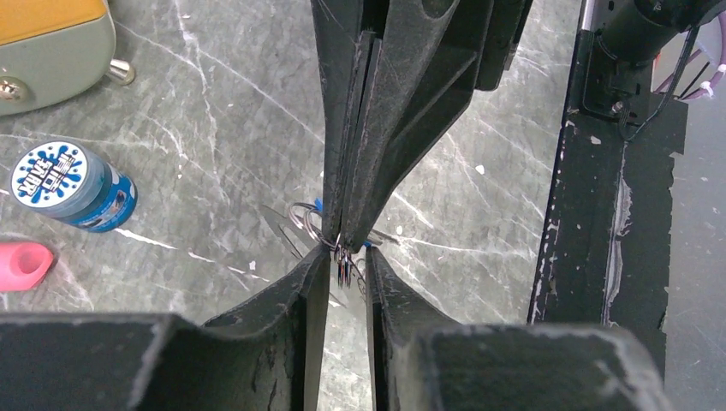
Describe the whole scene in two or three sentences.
A black gripper reaches over a grey marbled surface, with thin, shiny metal wire-like pieces at its fingertips. On the left are a small blue round container, a pink object and part of a grey-green and orange item. On the right, a black strip runs along the edge of the surface, with a black bracket and cables near the top.
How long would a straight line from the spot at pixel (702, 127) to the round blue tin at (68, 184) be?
approximately 61.2 centimeters
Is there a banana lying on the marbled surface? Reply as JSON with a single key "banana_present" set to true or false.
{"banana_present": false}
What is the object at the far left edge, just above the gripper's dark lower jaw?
It is a bright pink, plastic-looking object with a hollow, rounded end.
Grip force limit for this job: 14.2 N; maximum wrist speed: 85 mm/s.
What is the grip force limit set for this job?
14.2 N
